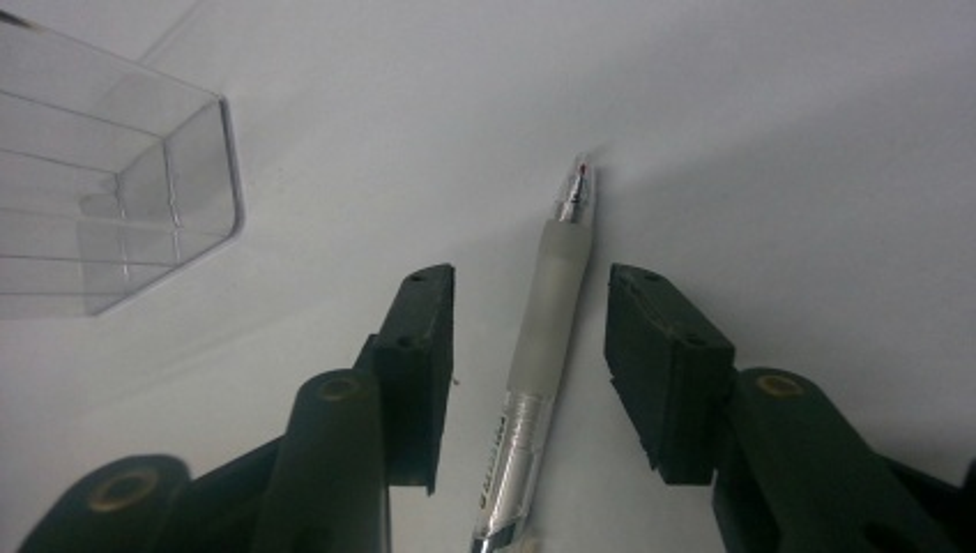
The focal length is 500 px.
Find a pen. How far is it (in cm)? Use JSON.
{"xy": [560, 259], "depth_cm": 11.4}
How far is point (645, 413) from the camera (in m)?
0.078
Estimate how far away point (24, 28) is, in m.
0.143
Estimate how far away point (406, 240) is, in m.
0.147
